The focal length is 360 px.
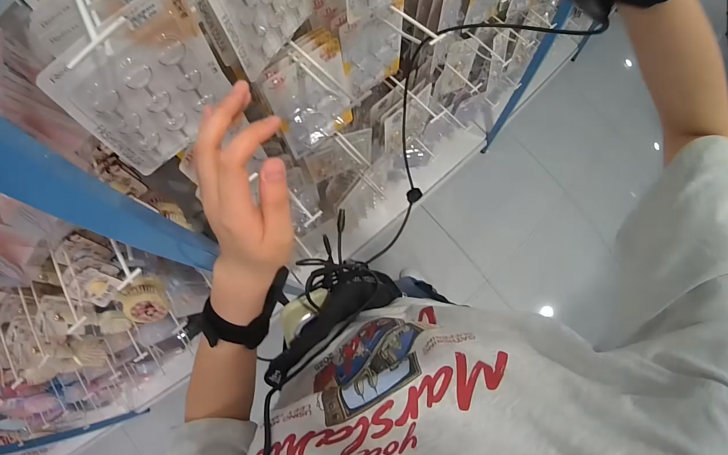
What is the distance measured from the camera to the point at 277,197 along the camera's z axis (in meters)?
0.218

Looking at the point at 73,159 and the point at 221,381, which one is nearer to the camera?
the point at 221,381

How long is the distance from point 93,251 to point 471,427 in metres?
0.566

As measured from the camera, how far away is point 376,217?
129.7 centimetres

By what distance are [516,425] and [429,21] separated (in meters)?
0.595

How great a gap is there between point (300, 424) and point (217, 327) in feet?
0.359

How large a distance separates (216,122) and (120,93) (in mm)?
140

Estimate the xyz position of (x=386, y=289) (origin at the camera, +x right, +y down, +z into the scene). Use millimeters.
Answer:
(34, 93, 529)

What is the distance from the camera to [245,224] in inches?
8.45

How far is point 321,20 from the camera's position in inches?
18.80

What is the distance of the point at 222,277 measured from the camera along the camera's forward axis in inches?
10.72

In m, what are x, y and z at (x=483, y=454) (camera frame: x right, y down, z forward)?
(0.074, 0.133, 0.169)

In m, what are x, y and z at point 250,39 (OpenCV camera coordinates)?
(-0.119, -0.203, 0.330)

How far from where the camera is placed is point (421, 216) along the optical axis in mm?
1449

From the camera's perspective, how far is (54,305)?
394mm

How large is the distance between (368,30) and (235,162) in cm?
43.1

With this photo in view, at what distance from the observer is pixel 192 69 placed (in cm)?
27.8

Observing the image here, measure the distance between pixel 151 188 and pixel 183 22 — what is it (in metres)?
0.362

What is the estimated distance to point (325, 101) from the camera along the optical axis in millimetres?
560
